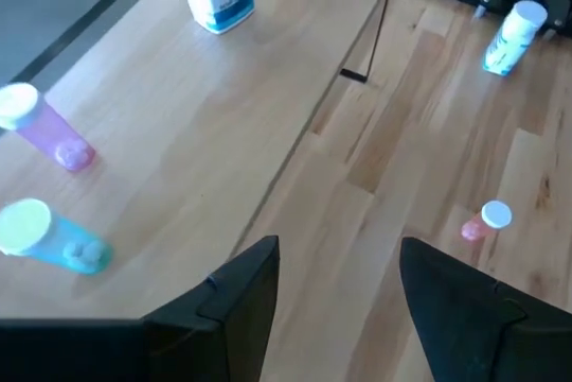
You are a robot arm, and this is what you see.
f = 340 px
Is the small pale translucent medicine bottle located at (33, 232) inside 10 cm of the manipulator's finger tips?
No

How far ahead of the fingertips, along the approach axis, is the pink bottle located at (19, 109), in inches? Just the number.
3.6

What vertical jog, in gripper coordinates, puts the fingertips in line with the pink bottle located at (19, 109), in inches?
up by 1.4

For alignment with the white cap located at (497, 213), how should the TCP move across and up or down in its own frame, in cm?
right by 16.5 / down by 7.5

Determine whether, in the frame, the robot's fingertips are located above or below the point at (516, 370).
Above

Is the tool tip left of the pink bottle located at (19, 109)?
No

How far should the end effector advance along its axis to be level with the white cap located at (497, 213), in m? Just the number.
0.208

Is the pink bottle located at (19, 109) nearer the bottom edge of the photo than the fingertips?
No

